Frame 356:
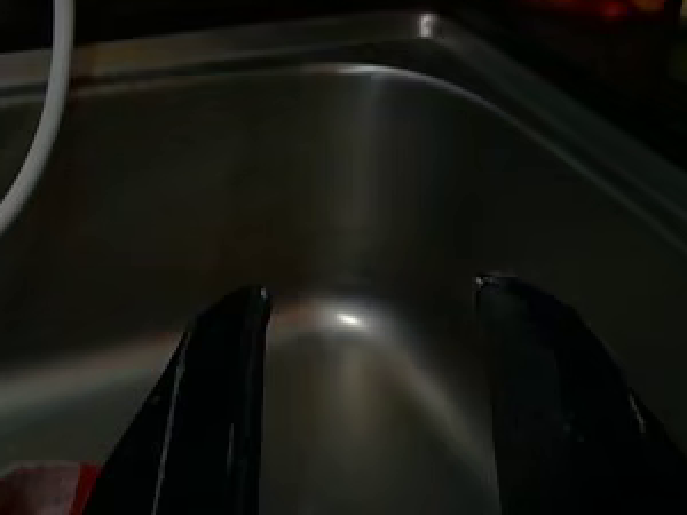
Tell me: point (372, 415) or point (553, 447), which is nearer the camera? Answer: Point (553, 447).
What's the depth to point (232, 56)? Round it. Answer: 20 in.
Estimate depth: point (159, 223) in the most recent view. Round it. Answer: 20 in.
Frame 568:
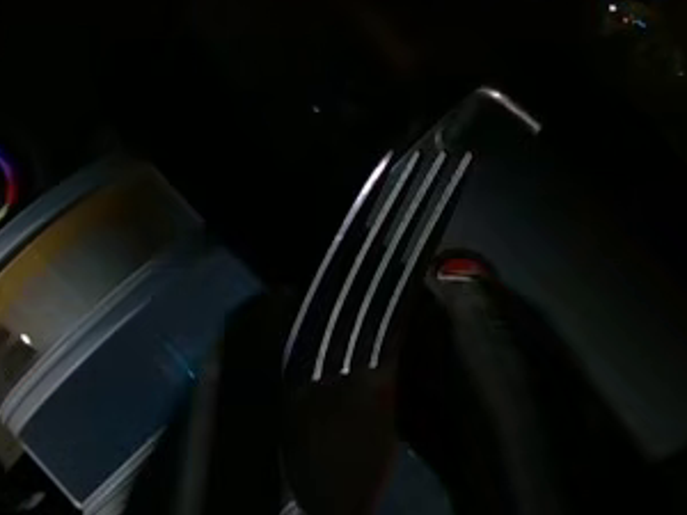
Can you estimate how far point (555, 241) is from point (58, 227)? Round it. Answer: 14 in.
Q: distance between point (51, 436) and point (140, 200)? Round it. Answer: 7 in.
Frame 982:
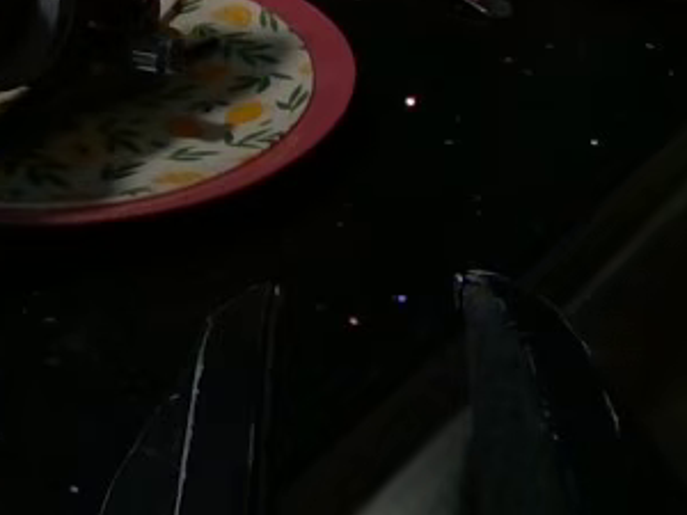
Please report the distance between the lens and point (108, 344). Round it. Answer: 10 in.
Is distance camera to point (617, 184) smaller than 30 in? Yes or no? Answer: Yes.
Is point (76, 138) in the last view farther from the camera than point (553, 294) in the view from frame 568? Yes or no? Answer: No.
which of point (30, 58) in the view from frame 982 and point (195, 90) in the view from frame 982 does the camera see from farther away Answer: Point (195, 90) in the view from frame 982.
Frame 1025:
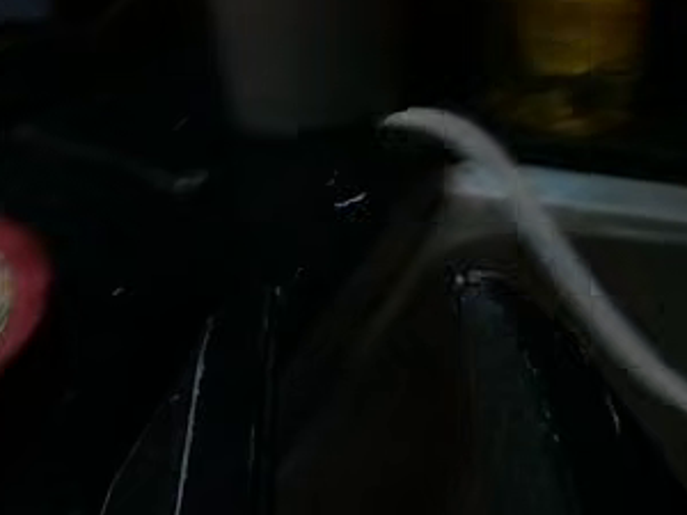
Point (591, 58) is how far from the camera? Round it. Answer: 19 in.
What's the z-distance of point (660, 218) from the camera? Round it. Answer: 18 in.
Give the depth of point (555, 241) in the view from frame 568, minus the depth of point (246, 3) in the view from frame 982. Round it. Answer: 5 in.
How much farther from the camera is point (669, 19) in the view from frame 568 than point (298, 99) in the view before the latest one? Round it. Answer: 6 in.
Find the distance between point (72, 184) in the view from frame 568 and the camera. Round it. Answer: 27 in.
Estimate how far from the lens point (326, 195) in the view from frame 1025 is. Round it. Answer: 18 in.
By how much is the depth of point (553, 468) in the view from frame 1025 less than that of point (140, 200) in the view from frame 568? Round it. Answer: 25 in.
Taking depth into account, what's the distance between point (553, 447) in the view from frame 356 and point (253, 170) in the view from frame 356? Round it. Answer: 18 in.
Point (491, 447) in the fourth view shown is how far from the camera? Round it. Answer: 4 in.
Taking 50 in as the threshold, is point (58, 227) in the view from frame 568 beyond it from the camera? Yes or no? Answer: No.
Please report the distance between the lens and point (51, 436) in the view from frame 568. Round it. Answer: 27 in.
